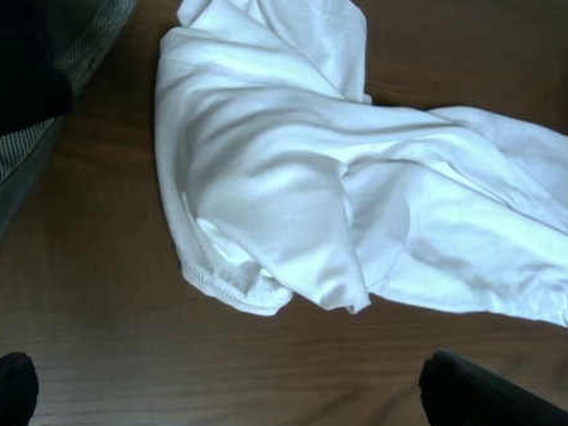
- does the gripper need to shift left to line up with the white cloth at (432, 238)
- No.
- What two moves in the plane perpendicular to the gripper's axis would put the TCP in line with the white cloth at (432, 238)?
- Shift 18.3 centimetres to the right and 10.0 centimetres down.
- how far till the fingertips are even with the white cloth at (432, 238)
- Around 26.1 centimetres to go.
